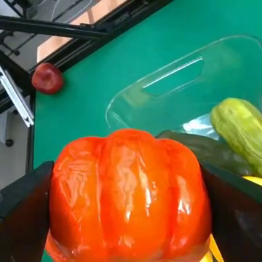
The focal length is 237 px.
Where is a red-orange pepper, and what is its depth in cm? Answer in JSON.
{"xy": [130, 196], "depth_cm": 7.8}
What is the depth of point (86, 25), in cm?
49.9
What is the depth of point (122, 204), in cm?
7.8
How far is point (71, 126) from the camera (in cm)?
46.5
